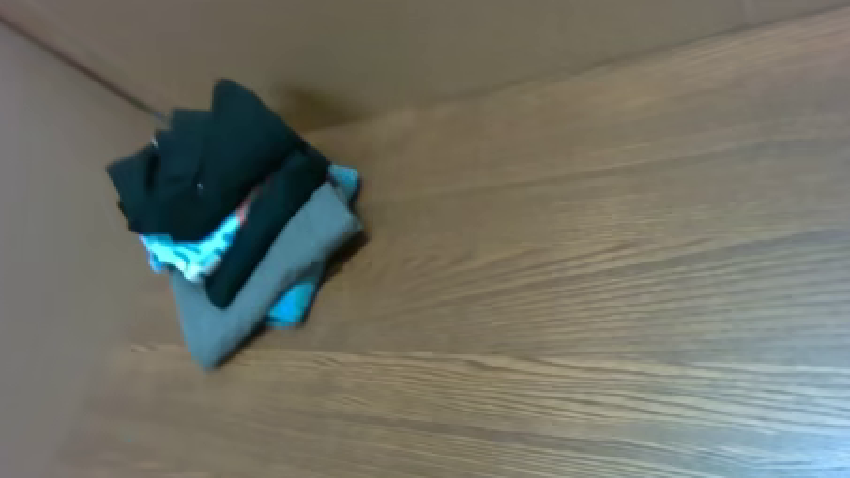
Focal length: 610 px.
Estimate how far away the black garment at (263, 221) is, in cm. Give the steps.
Real span ≈ 22.6 cm
Opposite edges: (206, 294), (317, 152)
Span in pixels = √((317 − 206)² + (294 − 152)²) = 180 px
Depth = focal length × real span / span in pixels = 610 × 22.6 / 180 = 76.6 cm
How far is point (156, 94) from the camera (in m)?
0.96
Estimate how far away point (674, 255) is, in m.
0.56
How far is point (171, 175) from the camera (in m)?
0.72
